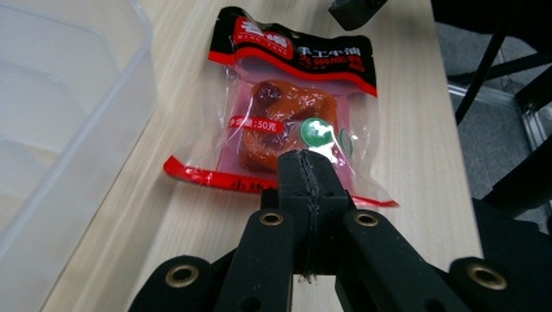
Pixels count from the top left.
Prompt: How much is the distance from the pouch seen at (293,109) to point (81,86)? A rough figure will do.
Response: 129 mm

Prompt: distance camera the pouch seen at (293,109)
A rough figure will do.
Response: 156 mm

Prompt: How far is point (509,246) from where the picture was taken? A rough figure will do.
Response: 234 mm

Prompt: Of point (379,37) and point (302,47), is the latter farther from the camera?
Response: No

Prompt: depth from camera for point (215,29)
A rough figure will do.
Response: 192 mm

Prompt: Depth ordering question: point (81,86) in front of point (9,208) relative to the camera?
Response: No

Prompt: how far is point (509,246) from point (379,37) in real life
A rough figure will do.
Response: 207 mm

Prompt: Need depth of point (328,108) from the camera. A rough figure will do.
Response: 161 mm

